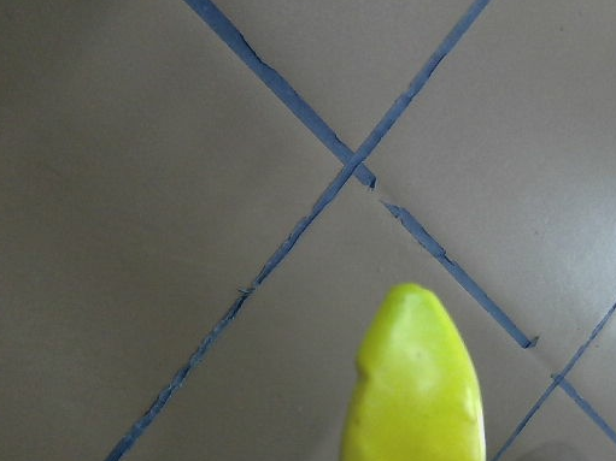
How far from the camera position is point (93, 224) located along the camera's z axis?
1.004ft

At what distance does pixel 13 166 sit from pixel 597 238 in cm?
50.3

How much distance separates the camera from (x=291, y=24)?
0.320m

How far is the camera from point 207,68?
306mm

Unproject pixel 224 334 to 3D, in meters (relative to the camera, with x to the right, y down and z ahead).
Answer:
(-0.055, 0.069, 0.372)

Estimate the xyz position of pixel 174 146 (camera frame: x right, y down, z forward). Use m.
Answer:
(-0.074, -0.047, 0.312)

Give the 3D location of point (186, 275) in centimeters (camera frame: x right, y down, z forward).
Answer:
(-7.4, 2.7, 34.3)

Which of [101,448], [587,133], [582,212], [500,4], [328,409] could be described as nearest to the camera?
[101,448]

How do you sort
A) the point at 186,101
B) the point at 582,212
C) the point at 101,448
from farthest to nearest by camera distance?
1. the point at 582,212
2. the point at 101,448
3. the point at 186,101

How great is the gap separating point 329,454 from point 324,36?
0.331 metres

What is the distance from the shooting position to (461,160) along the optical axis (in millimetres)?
420

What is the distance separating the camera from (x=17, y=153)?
0.906 ft

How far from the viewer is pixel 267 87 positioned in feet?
1.071

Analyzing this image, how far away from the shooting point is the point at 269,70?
1.061ft

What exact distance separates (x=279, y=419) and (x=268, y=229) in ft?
0.520

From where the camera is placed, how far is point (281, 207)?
35.9cm

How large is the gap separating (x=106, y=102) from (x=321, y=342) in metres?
0.227

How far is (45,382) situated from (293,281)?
6.44 inches

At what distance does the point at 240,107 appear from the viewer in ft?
1.059

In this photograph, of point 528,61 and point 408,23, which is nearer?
point 408,23

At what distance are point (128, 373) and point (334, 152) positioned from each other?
0.191m

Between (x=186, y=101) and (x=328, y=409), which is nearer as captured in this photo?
(x=186, y=101)

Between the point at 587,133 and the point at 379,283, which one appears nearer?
the point at 379,283
